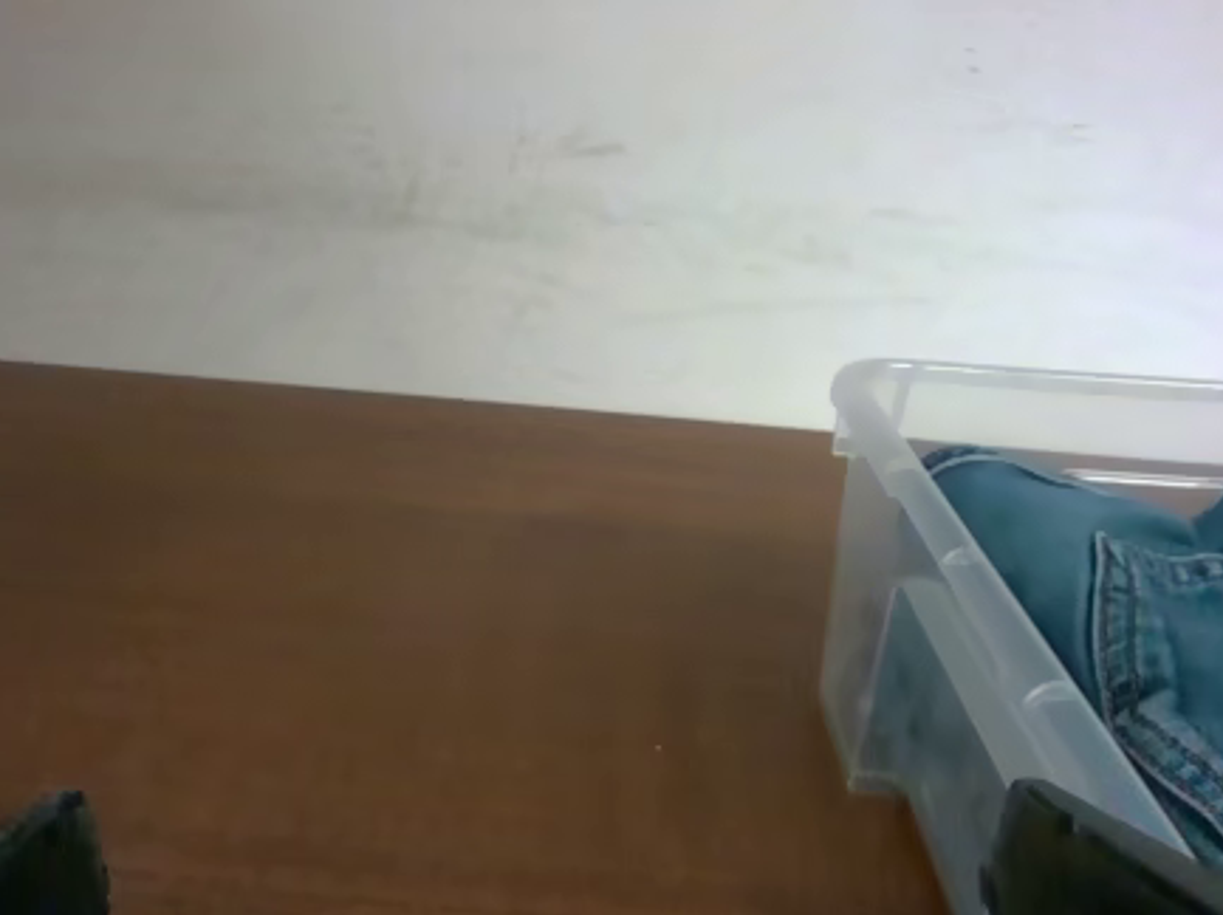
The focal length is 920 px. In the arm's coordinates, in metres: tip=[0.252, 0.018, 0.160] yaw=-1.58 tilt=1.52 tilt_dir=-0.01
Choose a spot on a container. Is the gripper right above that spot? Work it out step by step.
Container: at (1015, 730)
Spot straight below the gripper: below the picture
Offset right in the picture ≈ 0.099 m
Offset up in the picture ≈ 0.078 m
Picture right, in the arm's axes = (cos(yaw), sin(yaw)) = (cos(-1.58), sin(-1.58)) = (-0.009, -1.000)
Picture up, in the arm's axes = (-sin(yaw), cos(yaw)) = (1.000, -0.009)
Move = offset right * picture right + offset up * picture up = 0.099 * (-0.009, -1.000) + 0.078 * (1.000, -0.009) = (0.077, -0.100) m
Target = tip + move = (0.252, 0.018) + (0.077, -0.100) = (0.329, -0.082) m
Length of the move = sqrt(0.077^2 + (-0.100)^2) = 0.126 m
Lined up (within 0.02 m)? 0.126 >= 0.02, so no
